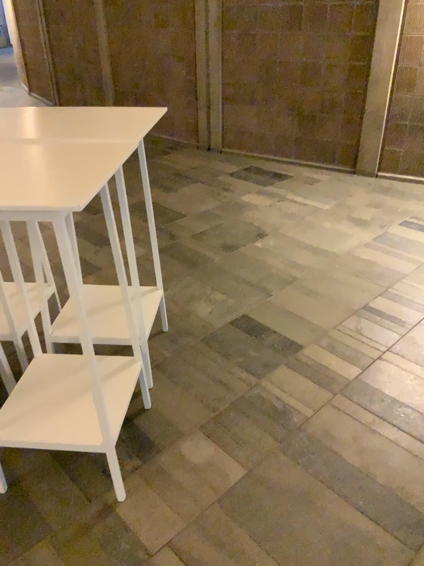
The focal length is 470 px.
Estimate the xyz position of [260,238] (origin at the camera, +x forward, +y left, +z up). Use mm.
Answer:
(3668, -387, 297)

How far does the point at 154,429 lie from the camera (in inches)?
79.5

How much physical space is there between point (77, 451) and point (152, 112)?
141 cm

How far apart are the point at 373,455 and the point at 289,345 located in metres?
0.76

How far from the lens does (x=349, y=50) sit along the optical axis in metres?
4.50

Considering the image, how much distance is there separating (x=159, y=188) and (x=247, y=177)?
96 centimetres

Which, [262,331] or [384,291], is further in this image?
[384,291]

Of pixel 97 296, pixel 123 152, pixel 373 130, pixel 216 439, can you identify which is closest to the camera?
pixel 123 152

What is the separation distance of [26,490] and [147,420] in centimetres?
54

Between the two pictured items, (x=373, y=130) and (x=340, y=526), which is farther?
(x=373, y=130)

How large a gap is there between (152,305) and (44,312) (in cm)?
52

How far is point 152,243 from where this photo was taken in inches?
93.0

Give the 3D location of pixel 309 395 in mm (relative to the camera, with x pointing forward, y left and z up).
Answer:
(2189, -458, -554)

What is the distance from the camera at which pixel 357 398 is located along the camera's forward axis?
217 cm

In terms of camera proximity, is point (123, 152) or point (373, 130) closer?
point (123, 152)

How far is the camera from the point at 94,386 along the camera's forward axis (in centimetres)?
180

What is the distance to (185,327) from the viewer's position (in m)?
2.67

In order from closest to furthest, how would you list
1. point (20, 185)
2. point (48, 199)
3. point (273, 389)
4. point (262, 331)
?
1. point (48, 199)
2. point (20, 185)
3. point (273, 389)
4. point (262, 331)

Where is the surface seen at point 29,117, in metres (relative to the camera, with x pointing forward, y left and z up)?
(1.98, 0.77, 0.67)

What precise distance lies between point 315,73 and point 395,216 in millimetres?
1807

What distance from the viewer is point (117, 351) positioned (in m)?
2.07

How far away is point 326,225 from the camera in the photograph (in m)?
3.87

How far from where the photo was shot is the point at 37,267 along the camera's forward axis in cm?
181
